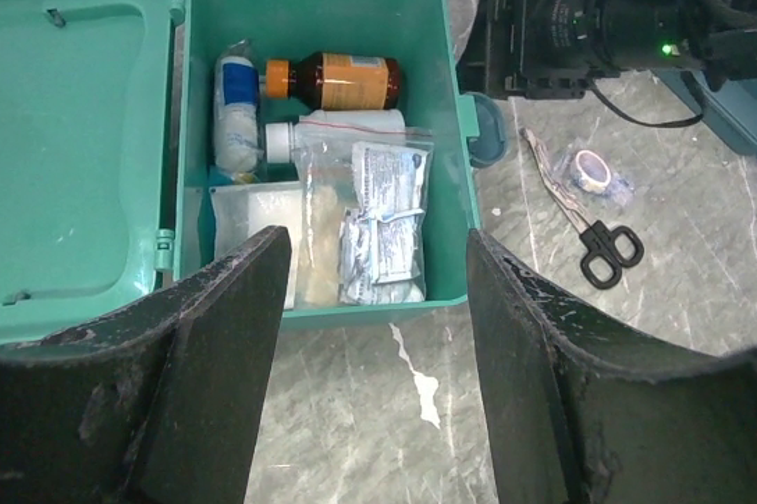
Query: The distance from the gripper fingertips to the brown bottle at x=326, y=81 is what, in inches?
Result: 10.6 in
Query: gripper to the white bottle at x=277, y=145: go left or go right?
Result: left
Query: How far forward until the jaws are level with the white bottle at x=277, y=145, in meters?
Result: 0.180 m
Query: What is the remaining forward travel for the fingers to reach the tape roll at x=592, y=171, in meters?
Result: 0.214 m
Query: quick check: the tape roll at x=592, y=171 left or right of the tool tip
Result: right
